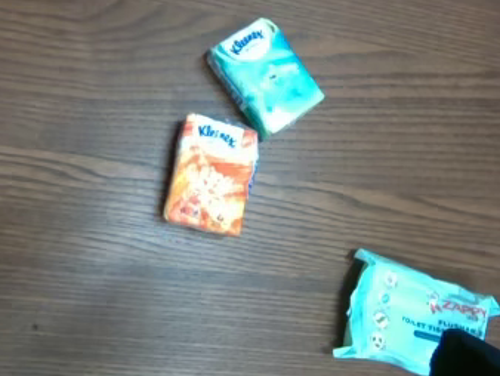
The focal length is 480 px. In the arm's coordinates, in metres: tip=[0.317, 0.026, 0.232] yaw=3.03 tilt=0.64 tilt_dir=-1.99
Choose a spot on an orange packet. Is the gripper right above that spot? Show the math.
Orange packet: pixel (216, 160)
Going straight down, the gripper lands at: (123, 280)
Error right in the image ≈ 0.057 m
Error up in the image ≈ 0.079 m
Image right, in the arm's axes = (cos(yaw), sin(yaw)) = (cos(3.03), sin(3.03)) = (-0.994, 0.111)
Image up, in the arm's axes = (-sin(yaw), cos(yaw)) = (-0.111, -0.994)
Move = error right * image right + error up * image up = 0.057 * (-0.994, 0.111) + 0.079 * (-0.111, -0.994) = (-0.065, -0.072) m
Goal = tip + move = (0.317, 0.026) + (-0.065, -0.072) = (0.252, -0.046) m
Length of the move = sqrt((-0.065)^2 + (-0.072)^2) = 0.097 m
Lined up (within 0.02 m)? 0.097 >= 0.02, so no
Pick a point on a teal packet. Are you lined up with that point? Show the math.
Teal packet: pixel (406, 305)
Going straight down, the gripper lands at: (123, 280)
Error right in the image ≈ 0.200 m
Error up in the image ≈ -0.018 m
Image right, in the arm's axes = (cos(yaw), sin(yaw)) = (cos(3.03), sin(3.03)) = (-0.994, 0.111)
Image up, in the arm's axes = (-sin(yaw), cos(yaw)) = (-0.111, -0.994)
Move = error right * image right + error up * image up = 0.200 * (-0.994, 0.111) + (-0.018) * (-0.111, -0.994) = (-0.197, 0.040) m
Goal = tip + move = (0.317, 0.026) + (-0.197, 0.040) = (0.120, 0.066) m
Length of the move = sqrt((-0.197)^2 + 0.040^2) = 0.201 m
Lined up (within 0.02 m)? 0.201 >= 0.02, so no
